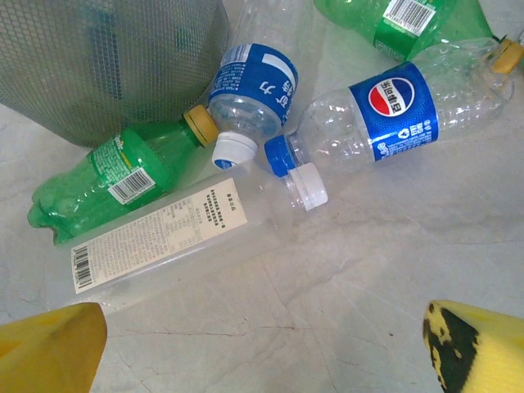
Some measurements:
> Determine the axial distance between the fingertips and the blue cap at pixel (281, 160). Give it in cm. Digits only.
15.3
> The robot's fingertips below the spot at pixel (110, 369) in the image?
no
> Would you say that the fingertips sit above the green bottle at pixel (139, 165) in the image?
no
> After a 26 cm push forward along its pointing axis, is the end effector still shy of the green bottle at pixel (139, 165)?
no
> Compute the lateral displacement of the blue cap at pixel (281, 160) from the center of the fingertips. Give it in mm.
right 14
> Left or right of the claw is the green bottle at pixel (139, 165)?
left
